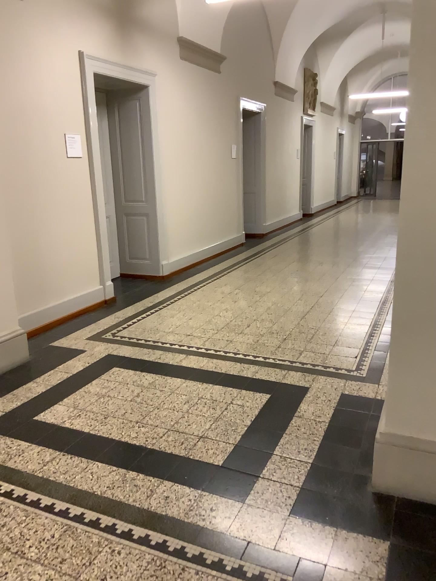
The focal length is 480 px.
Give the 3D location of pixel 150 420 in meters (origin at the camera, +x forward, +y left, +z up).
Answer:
(2.79, 0.39, -0.78)

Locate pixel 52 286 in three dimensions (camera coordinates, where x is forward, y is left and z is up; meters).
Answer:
(4.49, 1.53, -0.02)

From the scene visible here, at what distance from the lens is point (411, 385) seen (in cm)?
201

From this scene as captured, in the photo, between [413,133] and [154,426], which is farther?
[154,426]

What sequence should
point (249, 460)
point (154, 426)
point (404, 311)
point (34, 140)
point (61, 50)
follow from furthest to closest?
point (61, 50) > point (34, 140) > point (154, 426) > point (249, 460) > point (404, 311)

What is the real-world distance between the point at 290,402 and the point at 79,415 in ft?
4.16

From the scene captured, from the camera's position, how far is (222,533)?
1.91 m

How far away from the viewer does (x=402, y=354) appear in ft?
6.55

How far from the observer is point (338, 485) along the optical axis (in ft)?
7.15

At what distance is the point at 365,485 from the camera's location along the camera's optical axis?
2.17 m

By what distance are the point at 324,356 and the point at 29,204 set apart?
9.00 ft

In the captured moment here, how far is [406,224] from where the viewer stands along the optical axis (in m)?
1.88

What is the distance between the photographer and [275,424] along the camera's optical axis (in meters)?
2.71

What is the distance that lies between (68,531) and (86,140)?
3791mm

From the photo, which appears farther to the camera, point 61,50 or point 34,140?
point 61,50

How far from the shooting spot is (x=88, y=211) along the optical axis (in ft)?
16.1

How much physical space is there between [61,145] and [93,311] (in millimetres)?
1643

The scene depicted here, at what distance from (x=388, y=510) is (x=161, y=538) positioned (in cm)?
94

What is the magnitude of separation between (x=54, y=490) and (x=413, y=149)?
2072 millimetres

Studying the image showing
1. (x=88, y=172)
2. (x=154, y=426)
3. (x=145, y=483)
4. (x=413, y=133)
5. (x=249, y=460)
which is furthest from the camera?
(x=88, y=172)

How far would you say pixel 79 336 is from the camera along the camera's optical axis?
4.21m

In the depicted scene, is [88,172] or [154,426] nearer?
[154,426]

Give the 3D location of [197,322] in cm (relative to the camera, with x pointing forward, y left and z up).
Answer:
(450, 18, -36)
